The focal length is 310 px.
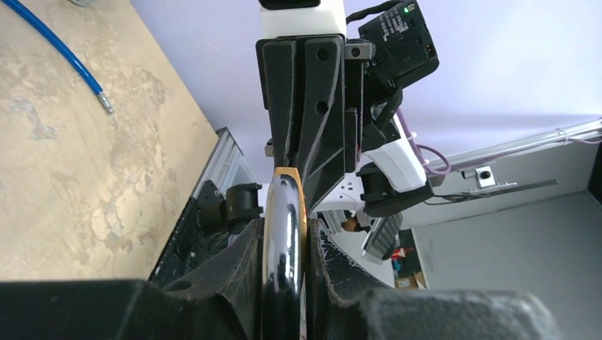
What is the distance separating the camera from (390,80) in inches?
11.41

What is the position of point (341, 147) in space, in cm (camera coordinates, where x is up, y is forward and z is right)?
(1.9, 22.5, 2.6)

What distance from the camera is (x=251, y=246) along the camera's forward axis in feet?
0.34

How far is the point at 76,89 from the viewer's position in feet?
1.46

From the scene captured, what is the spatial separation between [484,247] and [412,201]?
2938 mm

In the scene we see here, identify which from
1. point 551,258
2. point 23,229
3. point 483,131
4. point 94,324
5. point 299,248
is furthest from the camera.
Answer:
point 551,258

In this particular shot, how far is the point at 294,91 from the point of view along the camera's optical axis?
0.20 m

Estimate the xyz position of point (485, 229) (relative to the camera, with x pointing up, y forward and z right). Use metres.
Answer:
(-0.571, 3.032, 1.806)

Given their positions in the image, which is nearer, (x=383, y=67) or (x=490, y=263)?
(x=383, y=67)

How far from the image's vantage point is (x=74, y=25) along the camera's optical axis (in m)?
0.47

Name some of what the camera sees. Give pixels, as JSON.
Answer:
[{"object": "blue cable", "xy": [64, 49]}]

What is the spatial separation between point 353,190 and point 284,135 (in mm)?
376

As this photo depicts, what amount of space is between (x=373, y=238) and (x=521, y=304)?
2.662ft

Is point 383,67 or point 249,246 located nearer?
point 249,246

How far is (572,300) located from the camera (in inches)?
95.70

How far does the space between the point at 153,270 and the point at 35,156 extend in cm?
23.3

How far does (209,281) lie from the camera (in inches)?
2.83

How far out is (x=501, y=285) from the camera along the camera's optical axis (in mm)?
2662
